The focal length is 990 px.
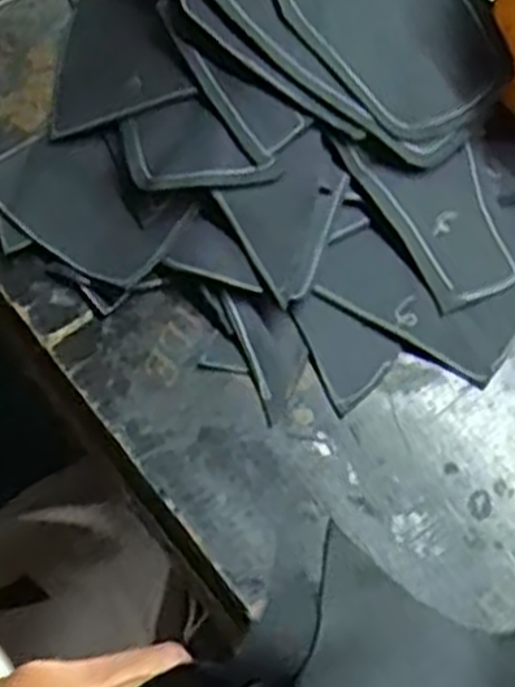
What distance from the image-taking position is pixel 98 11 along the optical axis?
45.8cm

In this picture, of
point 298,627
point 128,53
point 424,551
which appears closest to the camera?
point 298,627

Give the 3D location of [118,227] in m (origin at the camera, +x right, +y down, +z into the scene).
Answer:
(-0.057, -0.048, 0.404)

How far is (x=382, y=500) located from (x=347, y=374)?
0.167ft

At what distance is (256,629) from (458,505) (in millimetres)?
95

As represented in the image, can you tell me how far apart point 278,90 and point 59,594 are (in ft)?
0.895

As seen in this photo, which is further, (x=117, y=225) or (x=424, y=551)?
(x=117, y=225)

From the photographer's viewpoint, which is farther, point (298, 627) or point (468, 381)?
point (468, 381)

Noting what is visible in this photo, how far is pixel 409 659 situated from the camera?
322 mm

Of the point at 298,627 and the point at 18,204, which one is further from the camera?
the point at 18,204

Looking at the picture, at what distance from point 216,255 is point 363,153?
0.073m

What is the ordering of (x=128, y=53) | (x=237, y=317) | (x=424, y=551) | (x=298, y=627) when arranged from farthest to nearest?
(x=128, y=53), (x=237, y=317), (x=424, y=551), (x=298, y=627)

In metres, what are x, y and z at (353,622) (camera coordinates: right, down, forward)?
(0.031, 0.091, 0.323)

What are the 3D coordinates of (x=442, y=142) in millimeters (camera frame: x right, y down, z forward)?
(76, -82, 408)

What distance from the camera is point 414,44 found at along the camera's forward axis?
0.417 metres

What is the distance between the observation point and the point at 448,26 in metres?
0.419

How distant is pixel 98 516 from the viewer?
1.773 feet

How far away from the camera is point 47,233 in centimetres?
41.4

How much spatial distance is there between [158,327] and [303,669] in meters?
0.145

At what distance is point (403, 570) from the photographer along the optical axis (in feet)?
1.136

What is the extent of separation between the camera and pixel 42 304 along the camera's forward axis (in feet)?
1.316

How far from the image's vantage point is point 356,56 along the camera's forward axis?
0.414m

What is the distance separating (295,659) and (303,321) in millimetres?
131
